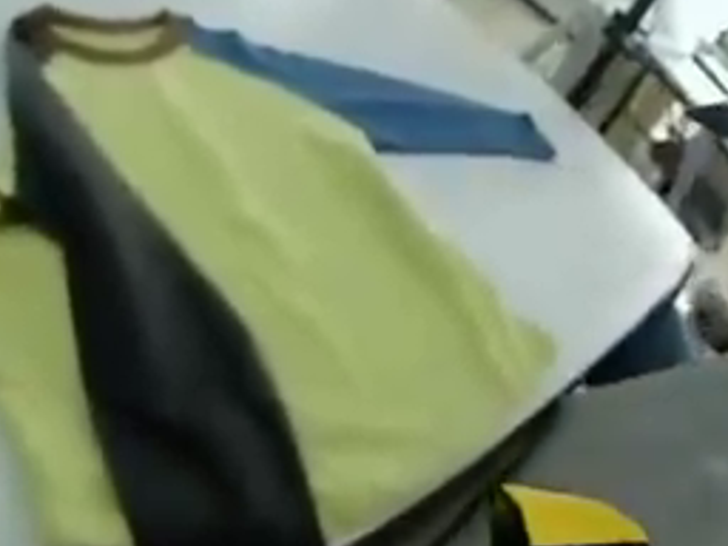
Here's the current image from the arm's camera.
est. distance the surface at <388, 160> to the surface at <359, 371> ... 8.9 inches
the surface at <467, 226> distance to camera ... 19.9 inches
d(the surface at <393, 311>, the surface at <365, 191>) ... 4.1 inches
